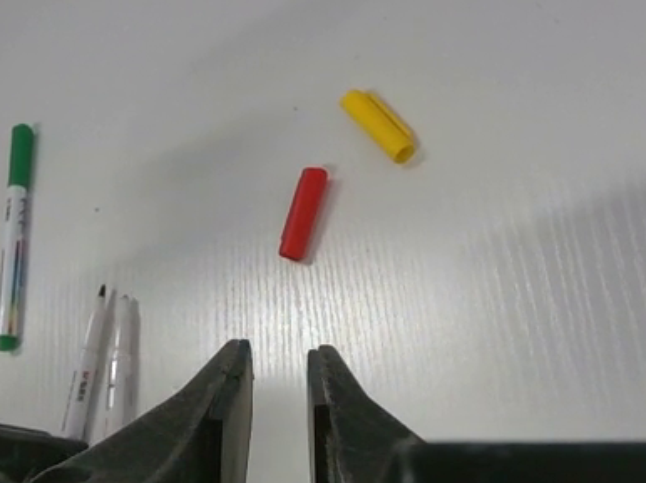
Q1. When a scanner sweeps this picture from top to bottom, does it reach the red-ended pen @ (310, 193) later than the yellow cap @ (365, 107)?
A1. Yes.

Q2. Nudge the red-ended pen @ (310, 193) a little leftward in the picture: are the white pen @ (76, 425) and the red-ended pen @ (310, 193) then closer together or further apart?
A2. Closer together.

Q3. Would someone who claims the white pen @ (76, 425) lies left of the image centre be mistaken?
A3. No.

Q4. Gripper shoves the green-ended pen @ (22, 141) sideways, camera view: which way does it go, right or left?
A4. Left.

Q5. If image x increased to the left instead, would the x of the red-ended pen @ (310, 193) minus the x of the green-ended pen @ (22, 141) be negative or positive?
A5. Negative.

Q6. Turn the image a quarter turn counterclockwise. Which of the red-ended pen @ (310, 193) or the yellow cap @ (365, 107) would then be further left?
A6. The yellow cap.

